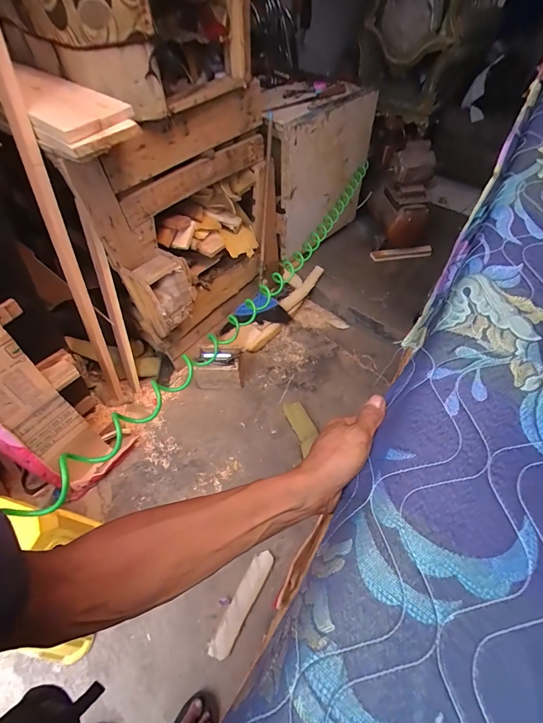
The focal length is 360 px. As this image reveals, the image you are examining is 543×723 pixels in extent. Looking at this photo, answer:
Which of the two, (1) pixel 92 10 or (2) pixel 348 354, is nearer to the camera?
(1) pixel 92 10

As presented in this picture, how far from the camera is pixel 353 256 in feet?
6.581

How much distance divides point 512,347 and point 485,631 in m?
0.266

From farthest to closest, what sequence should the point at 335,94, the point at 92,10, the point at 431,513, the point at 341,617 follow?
the point at 335,94
the point at 92,10
the point at 431,513
the point at 341,617

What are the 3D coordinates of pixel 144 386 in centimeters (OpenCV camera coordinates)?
(-56.9, 11.5, 160.2)

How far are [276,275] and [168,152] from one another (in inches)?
21.89

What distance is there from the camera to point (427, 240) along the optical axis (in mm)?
1905

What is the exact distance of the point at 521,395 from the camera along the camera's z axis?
0.355 metres

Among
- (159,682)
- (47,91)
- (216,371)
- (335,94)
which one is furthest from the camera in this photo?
(335,94)

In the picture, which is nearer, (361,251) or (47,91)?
(47,91)

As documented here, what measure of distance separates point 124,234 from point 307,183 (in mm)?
898

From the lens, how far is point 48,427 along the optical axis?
1.116m

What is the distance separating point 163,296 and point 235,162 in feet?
2.075

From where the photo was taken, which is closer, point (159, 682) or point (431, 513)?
point (431, 513)

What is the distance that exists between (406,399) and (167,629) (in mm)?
1189

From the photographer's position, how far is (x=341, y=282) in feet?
6.284

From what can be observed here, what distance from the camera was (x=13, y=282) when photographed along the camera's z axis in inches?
40.10

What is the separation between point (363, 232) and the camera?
2.094 metres

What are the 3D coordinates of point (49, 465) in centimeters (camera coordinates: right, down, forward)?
(-73.2, 34.3, 117.6)

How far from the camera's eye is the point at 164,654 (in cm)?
108.4

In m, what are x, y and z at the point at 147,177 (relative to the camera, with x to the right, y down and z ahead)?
(-0.389, -0.577, 1.119)

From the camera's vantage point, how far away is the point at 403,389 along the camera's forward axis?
38.5cm

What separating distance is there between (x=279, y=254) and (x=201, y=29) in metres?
0.916
